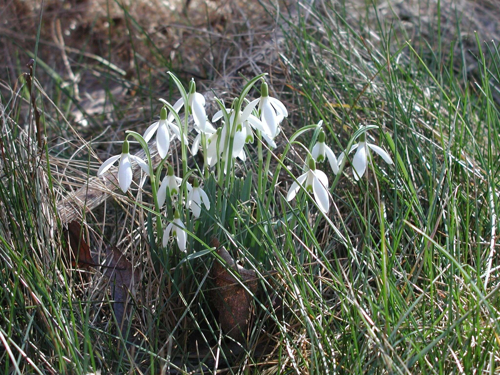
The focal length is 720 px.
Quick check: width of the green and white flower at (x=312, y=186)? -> Roughly 3 cm.
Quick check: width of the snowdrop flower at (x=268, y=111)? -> Roughly 2 cm.
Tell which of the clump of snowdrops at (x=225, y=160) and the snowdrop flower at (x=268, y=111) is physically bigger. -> The clump of snowdrops.
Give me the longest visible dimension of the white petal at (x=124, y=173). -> Roughly 2 cm.
